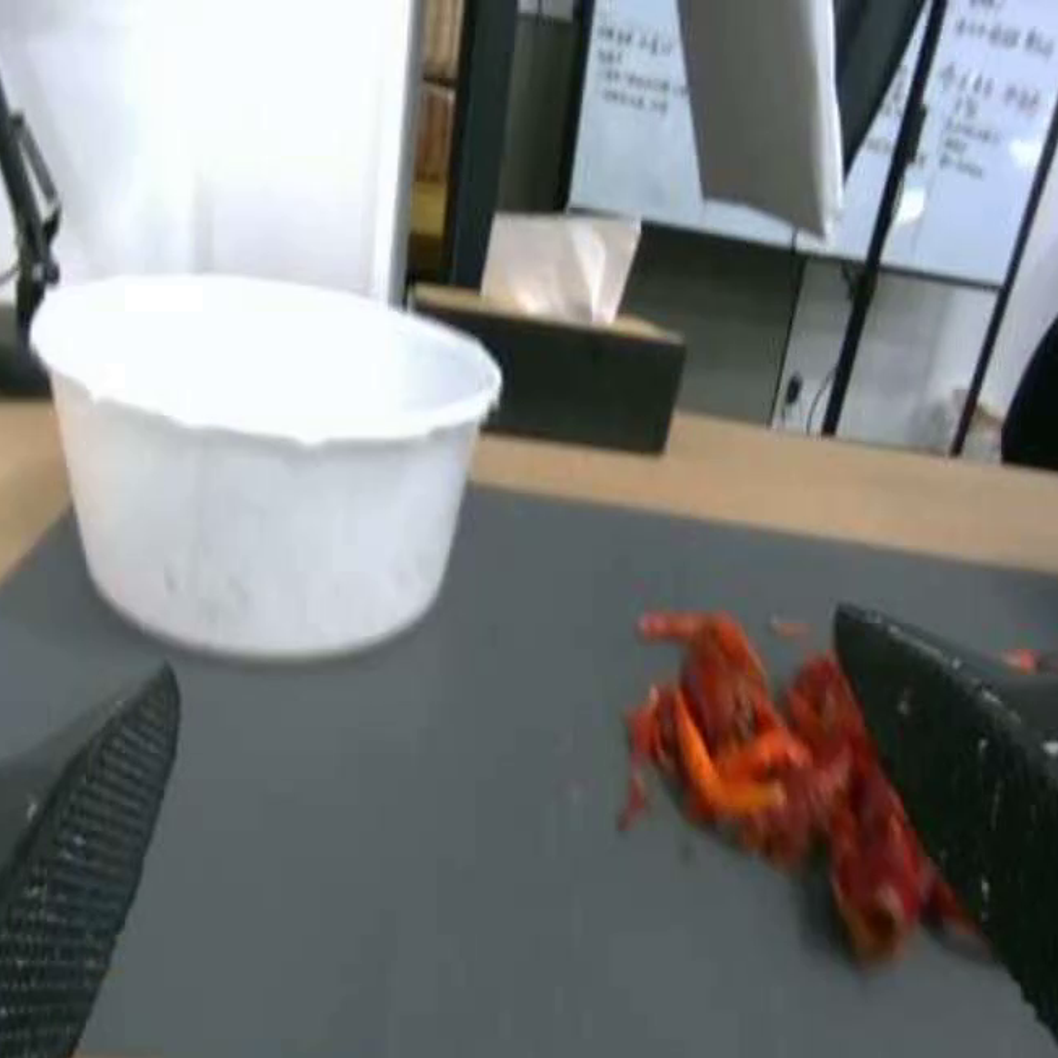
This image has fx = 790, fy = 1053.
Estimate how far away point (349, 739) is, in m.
0.319
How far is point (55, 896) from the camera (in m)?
0.089
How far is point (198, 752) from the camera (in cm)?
29.6
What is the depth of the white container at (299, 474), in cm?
33.6
